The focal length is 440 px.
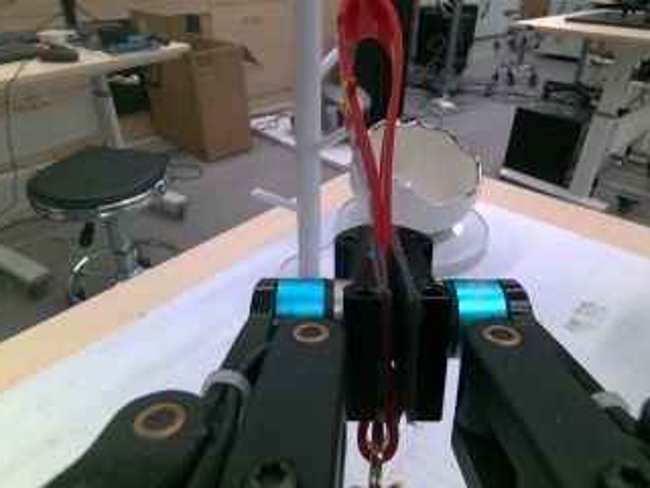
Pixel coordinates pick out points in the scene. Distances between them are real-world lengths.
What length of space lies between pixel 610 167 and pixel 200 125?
2.12m

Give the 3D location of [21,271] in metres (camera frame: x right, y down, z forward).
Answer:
(-0.932, 0.084, 1.372)

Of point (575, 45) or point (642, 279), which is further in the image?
point (575, 45)

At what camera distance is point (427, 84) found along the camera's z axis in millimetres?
3557

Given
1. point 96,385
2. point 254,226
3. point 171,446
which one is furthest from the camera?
point 254,226

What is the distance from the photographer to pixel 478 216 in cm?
49.8

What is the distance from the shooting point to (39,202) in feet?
3.21

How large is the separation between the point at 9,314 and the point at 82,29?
90.9 cm

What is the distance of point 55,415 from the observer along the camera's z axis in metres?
0.30

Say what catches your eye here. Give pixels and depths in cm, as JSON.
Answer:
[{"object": "white post", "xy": [309, 153], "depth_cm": 33.4}, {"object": "cracked egg-shaped bowl", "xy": [425, 171], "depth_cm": 49.4}]

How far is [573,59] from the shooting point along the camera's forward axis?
421.8cm

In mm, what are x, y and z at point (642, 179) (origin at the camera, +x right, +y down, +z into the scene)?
(1592, -321, 2145)

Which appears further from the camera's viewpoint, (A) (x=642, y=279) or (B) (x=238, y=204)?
(B) (x=238, y=204)

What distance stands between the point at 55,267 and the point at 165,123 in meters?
1.16

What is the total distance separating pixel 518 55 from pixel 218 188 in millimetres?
3401

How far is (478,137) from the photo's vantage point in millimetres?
2674

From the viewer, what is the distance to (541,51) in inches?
174.74

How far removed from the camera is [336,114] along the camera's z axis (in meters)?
2.31
